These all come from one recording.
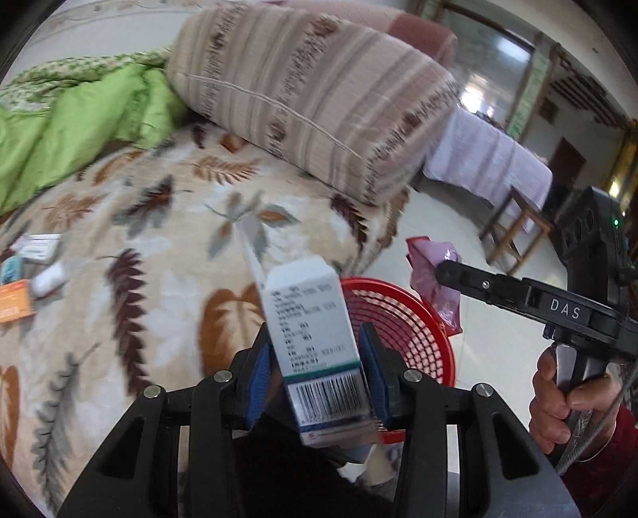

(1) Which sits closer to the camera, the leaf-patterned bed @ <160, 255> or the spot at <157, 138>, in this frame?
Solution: The leaf-patterned bed @ <160, 255>
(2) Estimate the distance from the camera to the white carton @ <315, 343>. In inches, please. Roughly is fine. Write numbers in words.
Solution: Four inches
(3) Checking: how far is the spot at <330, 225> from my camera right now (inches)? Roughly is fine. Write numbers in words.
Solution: Sixteen inches
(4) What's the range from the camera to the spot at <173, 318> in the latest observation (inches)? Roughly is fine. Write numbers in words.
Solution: Nine inches
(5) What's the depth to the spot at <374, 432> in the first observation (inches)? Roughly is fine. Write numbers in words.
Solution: Four inches
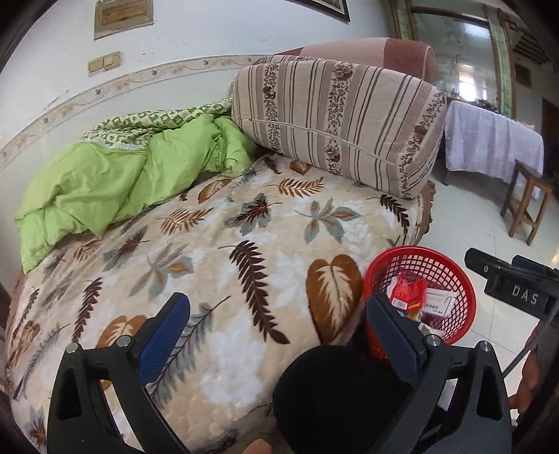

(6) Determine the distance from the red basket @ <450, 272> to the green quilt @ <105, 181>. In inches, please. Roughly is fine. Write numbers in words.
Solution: Thirty-eight inches
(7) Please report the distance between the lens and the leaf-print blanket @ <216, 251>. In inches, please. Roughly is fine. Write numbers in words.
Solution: Seventeen inches
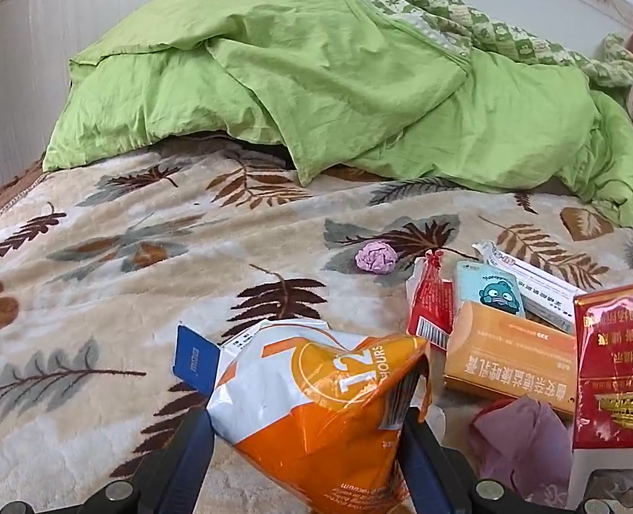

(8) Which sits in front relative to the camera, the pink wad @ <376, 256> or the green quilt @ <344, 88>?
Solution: The pink wad
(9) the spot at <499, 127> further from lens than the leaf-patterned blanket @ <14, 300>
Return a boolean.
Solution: True
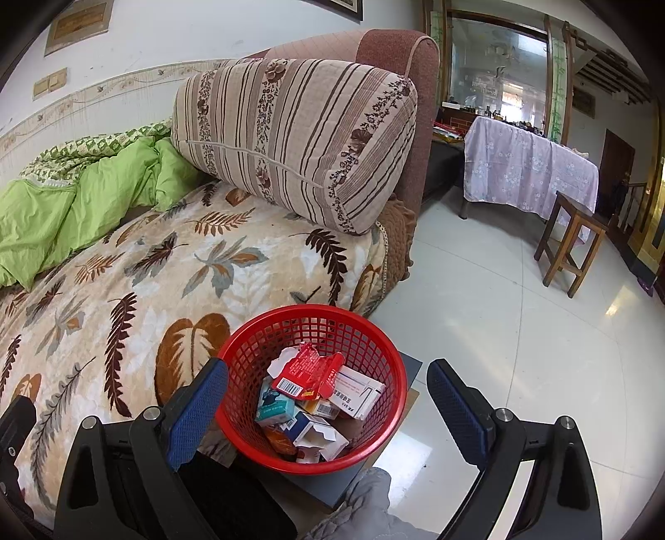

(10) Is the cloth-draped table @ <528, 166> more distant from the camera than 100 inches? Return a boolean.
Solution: False
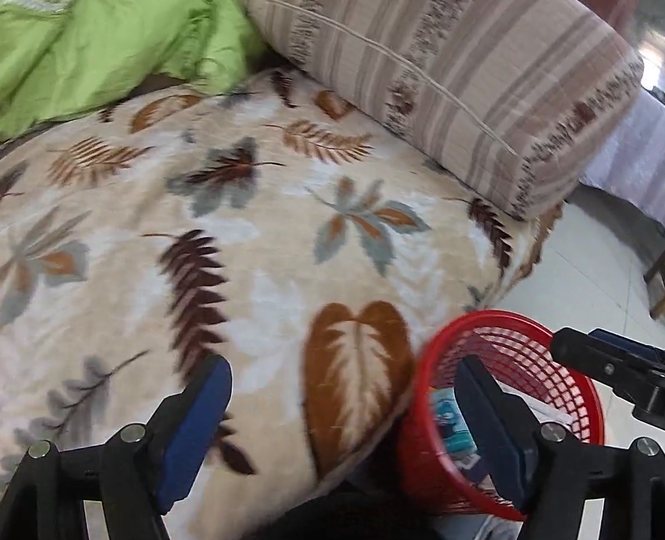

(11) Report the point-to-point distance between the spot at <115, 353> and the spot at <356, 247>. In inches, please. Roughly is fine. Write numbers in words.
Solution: Ten inches
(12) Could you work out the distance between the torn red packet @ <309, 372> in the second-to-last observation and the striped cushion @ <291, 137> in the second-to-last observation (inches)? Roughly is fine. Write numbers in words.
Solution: Sixteen inches
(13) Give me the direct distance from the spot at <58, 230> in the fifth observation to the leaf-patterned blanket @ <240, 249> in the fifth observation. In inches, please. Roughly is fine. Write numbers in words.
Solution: Eight inches
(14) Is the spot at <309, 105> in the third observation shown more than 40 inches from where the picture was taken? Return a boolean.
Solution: False
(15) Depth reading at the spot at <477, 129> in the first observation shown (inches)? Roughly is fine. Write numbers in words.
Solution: Forty-nine inches
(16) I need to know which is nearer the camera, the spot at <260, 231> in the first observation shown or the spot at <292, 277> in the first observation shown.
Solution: The spot at <292, 277> in the first observation shown
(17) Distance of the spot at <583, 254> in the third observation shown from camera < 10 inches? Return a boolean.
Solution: False
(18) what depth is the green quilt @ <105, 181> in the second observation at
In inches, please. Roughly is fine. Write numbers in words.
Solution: Twenty-one inches
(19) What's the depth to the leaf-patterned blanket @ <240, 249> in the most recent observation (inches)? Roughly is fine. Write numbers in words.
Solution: Thirteen inches
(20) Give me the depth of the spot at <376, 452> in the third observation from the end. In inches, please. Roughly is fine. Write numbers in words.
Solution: Three inches
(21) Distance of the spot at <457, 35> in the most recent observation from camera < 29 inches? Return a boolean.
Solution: True
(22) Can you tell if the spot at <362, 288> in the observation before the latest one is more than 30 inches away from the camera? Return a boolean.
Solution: False
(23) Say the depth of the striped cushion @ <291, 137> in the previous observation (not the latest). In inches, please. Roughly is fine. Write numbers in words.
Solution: Seventeen inches
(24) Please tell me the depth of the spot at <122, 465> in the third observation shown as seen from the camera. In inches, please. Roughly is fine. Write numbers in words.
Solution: Six inches
